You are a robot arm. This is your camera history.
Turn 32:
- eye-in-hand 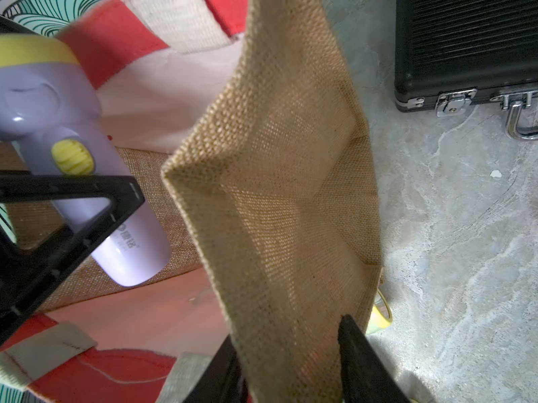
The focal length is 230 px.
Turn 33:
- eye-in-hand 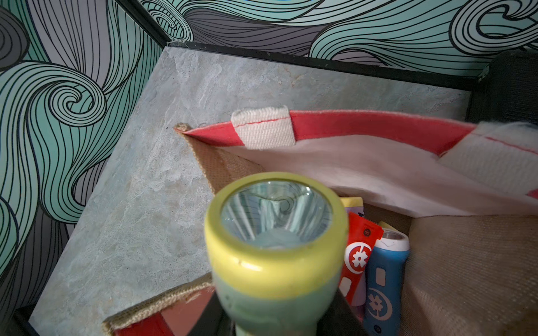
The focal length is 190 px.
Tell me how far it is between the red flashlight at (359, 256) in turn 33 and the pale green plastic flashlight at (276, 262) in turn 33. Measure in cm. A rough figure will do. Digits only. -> 20
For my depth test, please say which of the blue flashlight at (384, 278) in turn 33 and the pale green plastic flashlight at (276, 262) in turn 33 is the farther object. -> blue flashlight
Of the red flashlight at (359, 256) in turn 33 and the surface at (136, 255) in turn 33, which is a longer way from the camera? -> surface at (136, 255) in turn 33
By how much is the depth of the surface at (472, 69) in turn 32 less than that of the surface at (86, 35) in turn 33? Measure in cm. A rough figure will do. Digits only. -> 24
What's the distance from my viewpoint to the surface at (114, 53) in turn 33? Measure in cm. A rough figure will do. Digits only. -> 47
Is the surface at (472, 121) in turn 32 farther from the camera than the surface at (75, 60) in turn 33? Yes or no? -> no
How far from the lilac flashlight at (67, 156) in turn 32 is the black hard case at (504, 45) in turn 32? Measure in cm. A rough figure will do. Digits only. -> 31
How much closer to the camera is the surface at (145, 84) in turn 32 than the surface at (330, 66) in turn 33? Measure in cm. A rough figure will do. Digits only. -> 24
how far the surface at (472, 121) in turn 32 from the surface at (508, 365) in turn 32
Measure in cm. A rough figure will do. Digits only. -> 23
